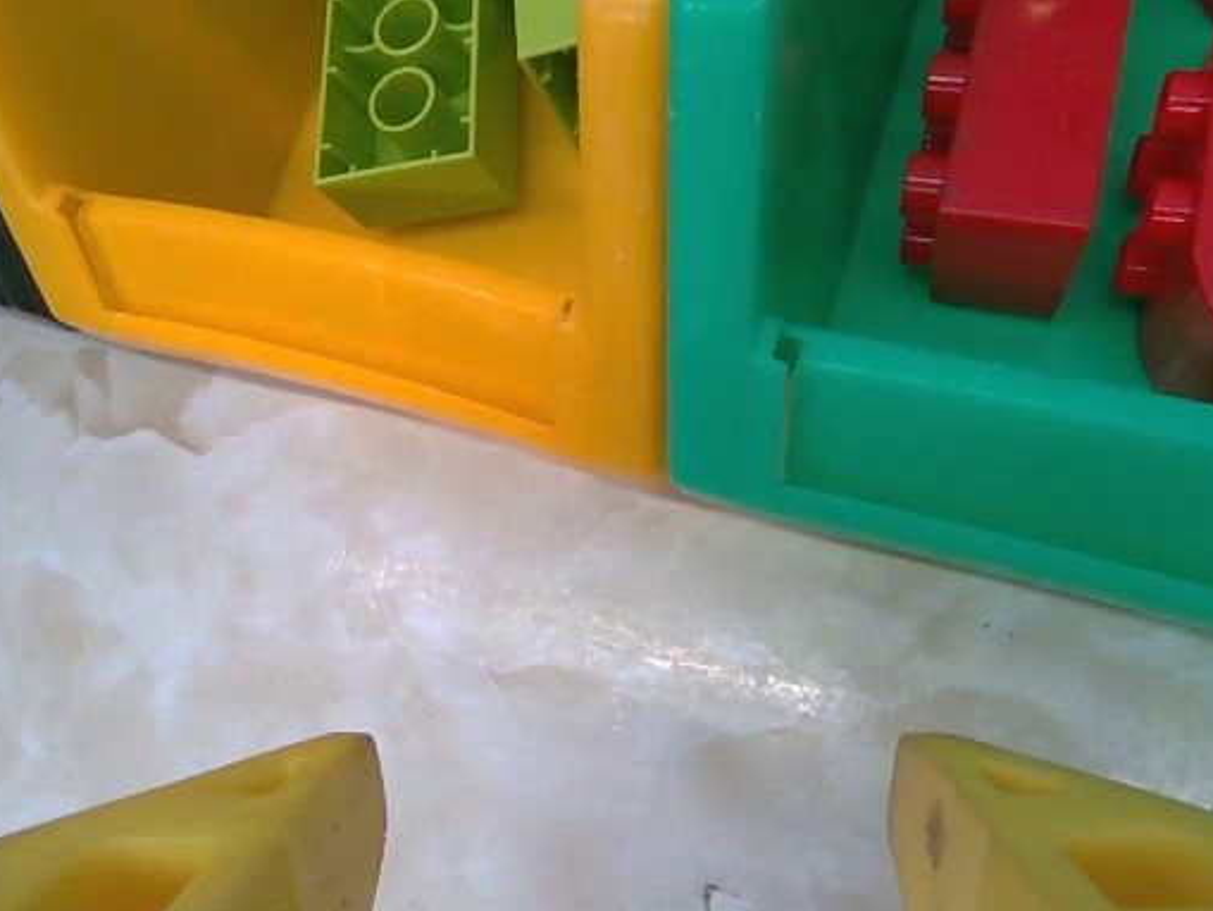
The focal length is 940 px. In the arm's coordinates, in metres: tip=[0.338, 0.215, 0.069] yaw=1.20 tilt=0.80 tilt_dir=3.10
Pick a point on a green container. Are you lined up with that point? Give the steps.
Green container: at (1009, 447)
Spot straight below the gripper: (753, 755)
Error right in the image ≈ 0.040 m
Error up in the image ≈ 0.035 m
Image right, in the arm's axes = (cos(yaw), sin(yaw)) = (cos(1.20), sin(1.20)) = (0.362, 0.932)
Image up, in the arm's axes = (-sin(yaw), cos(yaw)) = (-0.932, 0.362)
Move = error right · image right + error up · image up = 0.040 · (0.362, 0.932) + 0.035 · (-0.932, 0.362) = (-0.018, 0.050) m
Target = tip + move = (0.338, 0.215) + (-0.018, 0.050) = (0.320, 0.265) m
Distance to move = √((-0.018)² + 0.050²) = 0.053 m
Lined up (within 0.02 m)? 0.053 ≥ 0.02, so no
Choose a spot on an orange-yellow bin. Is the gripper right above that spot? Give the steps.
Orange-yellow bin: at (115, 1)
Spot straight below the gripper: (753, 755)
Error right in the image ≈ -0.092 m
Error up in the image ≈ 0.121 m
Image right, in the arm's axes = (cos(yaw), sin(yaw)) = (cos(1.20), sin(1.20)) = (0.362, 0.932)
Image up, in the arm's axes = (-sin(yaw), cos(yaw)) = (-0.932, 0.362)
Move = error right · image right + error up · image up = -0.092 · (0.362, 0.932) + 0.121 · (-0.932, 0.362) = (-0.146, -0.042) m
Target = tip + move = (0.338, 0.215) + (-0.146, -0.042) = (0.192, 0.173) m
Distance to move = √((-0.146)² + (-0.042)²) = 0.152 m
Lined up (within 0.02 m)? 0.152 ≥ 0.02, so no
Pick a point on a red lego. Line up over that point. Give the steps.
Red lego: at (1004, 177)
Spot straight below the gripper: (753, 755)
Error right in the image ≈ 0.044 m
Error up in the image ≈ 0.073 m
Image right, in the arm's axes = (cos(yaw), sin(yaw)) = (cos(1.20), sin(1.20)) = (0.362, 0.932)
Image up, in the arm's axes = (-sin(yaw), cos(yaw)) = (-0.932, 0.362)
Move = error right · image right + error up · image up = 0.044 · (0.362, 0.932) + 0.073 · (-0.932, 0.362) = (-0.052, 0.067) m
Target = tip + move = (0.338, 0.215) + (-0.052, 0.067) = (0.286, 0.282) m
Distance to move = √((-0.052)² + 0.067²) = 0.085 m
Already lined up (within 0.02 m)? 0.085 ≥ 0.02, so no
